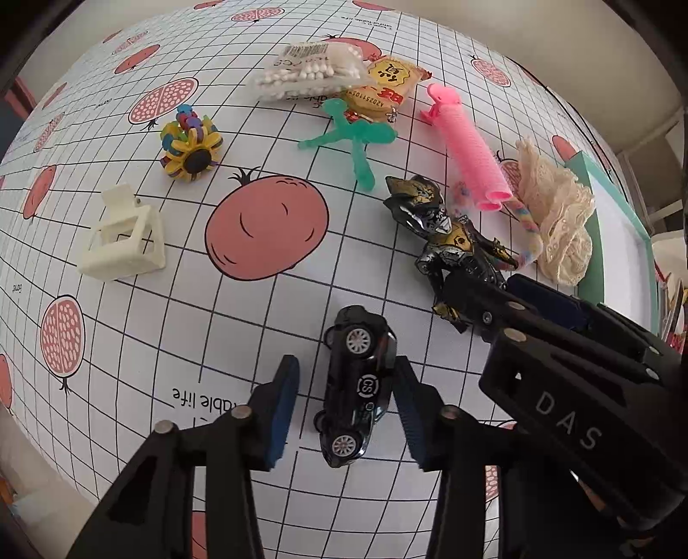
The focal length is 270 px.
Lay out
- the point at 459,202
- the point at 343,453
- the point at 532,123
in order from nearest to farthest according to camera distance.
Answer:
the point at 343,453
the point at 459,202
the point at 532,123

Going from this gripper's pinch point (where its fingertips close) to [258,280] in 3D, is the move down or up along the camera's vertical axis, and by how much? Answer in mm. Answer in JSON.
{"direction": "up", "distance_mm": 42}

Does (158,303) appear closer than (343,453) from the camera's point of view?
No

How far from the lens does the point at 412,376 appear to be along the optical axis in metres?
0.093

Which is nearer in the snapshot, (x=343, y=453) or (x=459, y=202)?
(x=343, y=453)

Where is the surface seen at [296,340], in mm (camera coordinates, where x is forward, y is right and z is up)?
(124, -22, -21)

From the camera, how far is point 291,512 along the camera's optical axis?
0.353 feet

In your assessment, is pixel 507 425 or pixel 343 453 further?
pixel 507 425

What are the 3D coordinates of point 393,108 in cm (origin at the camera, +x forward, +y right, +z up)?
(14.1, 3.3, 12.4)

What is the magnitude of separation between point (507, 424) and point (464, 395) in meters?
0.044

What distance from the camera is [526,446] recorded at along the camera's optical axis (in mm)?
52

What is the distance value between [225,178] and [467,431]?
0.164 m

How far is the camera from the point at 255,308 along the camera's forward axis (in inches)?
4.86

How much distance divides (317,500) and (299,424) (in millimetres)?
48

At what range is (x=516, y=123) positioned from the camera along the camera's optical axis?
0.180 metres

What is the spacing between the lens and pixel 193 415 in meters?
0.110

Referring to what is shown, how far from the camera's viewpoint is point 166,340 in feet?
0.374

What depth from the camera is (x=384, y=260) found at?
0.136 metres

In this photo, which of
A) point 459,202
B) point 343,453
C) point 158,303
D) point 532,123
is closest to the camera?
point 343,453

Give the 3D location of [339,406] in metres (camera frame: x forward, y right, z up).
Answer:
(0.098, -0.001, -0.043)

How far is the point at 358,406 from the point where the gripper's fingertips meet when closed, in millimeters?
35

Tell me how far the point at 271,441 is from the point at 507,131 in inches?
11.04

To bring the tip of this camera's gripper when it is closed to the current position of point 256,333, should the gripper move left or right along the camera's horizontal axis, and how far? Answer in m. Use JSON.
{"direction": "left", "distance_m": 0.041}

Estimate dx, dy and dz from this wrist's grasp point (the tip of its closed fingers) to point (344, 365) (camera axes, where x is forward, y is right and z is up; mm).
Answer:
(-31, 1, 8)

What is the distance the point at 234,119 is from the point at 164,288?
0.120 m

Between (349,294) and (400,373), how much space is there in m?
0.049

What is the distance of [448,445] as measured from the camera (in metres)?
0.061
